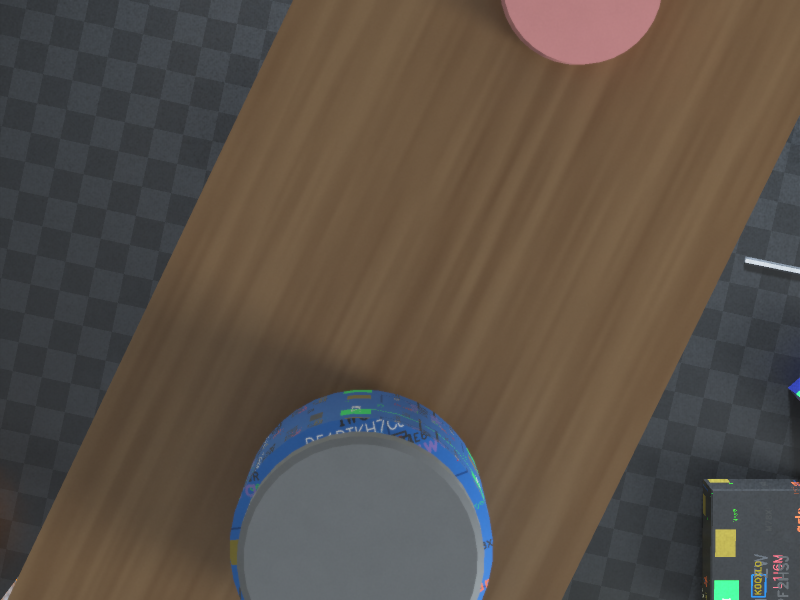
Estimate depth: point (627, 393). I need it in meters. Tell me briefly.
0.877 m.
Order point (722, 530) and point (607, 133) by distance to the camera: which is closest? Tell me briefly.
Point (607, 133).
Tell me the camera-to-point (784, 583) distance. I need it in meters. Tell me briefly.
Somewhere near 1.387 m.
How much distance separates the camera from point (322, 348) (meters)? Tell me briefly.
0.876 m, roughly.
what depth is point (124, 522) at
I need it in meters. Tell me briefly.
0.880 m or so.
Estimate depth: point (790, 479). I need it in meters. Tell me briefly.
Roughly 1.419 m.
